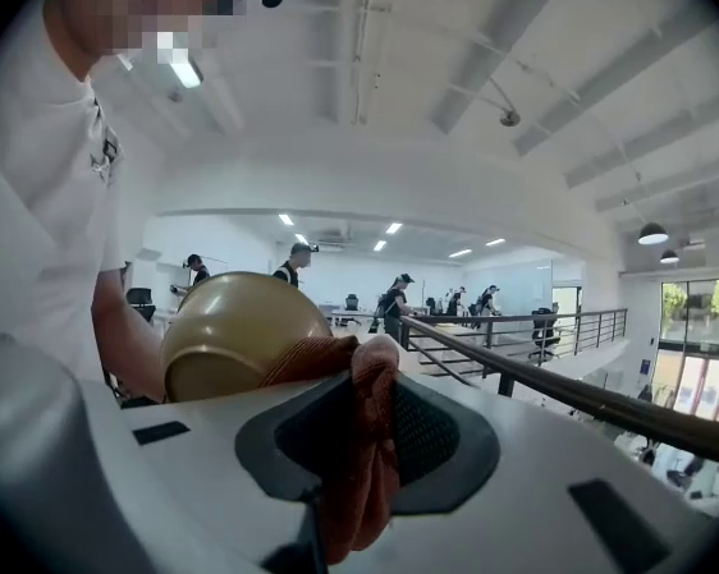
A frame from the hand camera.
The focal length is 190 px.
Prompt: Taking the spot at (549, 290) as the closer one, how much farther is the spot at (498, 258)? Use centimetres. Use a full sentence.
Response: Seen from the camera, the spot at (498, 258) lies further off than the spot at (549, 290) by about 151 centimetres.

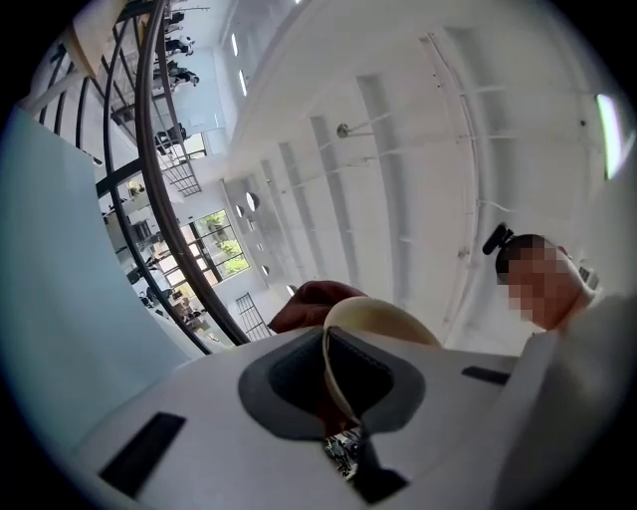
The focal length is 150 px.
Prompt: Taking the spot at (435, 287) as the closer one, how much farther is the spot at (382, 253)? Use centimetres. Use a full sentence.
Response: Seen from the camera, the spot at (382, 253) lies further off than the spot at (435, 287) by about 83 centimetres.

